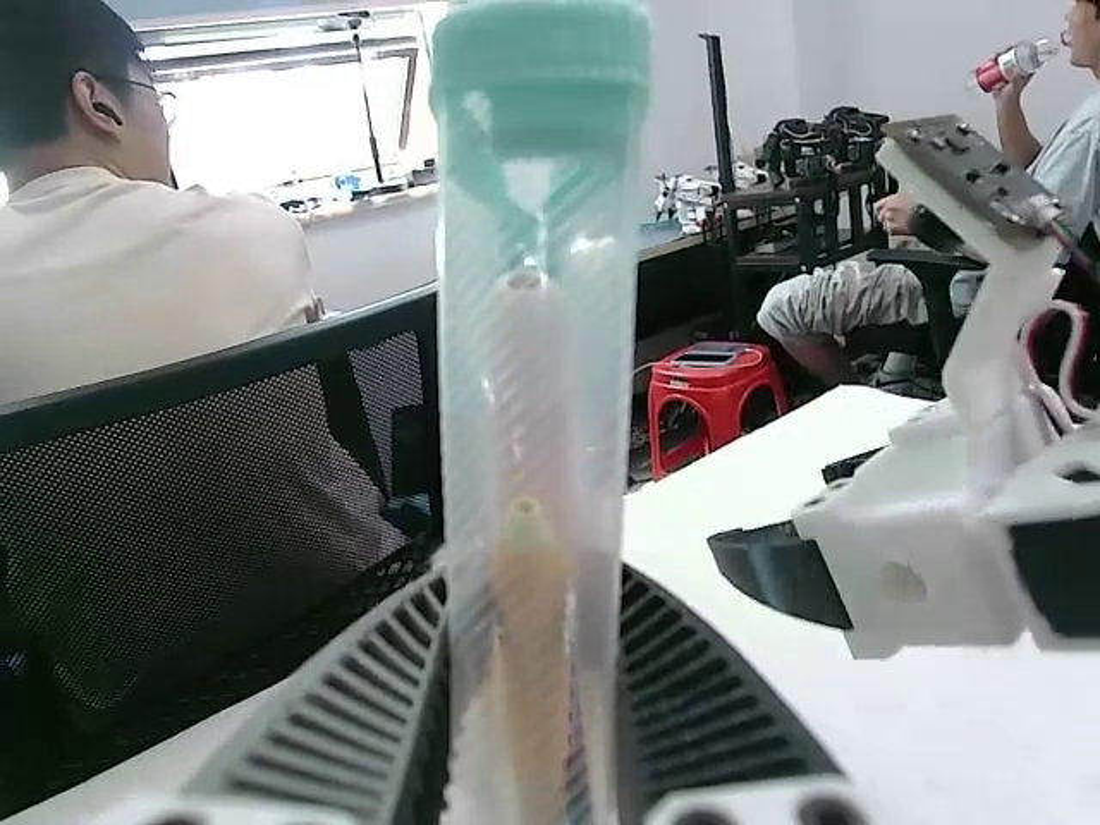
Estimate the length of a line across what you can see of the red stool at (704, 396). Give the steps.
True size ~ 32.9 cm
Endpoints: (649, 425), (773, 361)
Apparent size = sqrt((773 - 649)**2 + (425 - 361)**2) = 140 px
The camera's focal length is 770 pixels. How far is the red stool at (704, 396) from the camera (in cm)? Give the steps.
Depth = focal length * true size / apparent size = 770 * 32.9 / 140 = 180.9 cm
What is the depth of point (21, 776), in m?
0.639
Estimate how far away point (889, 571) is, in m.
0.175
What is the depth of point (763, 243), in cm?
189.6
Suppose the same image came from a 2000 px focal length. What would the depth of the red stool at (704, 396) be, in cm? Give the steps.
Depth = focal length * true size / apparent size = 2000 * 32.9 / 140 = 470.0 cm
